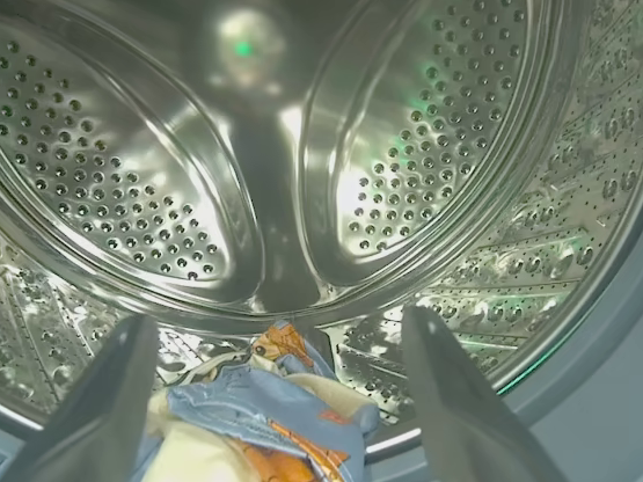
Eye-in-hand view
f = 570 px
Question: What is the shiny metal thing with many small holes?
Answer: A laundry machine drum

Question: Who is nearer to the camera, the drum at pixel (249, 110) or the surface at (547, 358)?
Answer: surface at (547, 358)

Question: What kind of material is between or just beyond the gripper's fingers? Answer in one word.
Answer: Fabric

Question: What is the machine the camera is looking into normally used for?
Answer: Washing or drying laundry

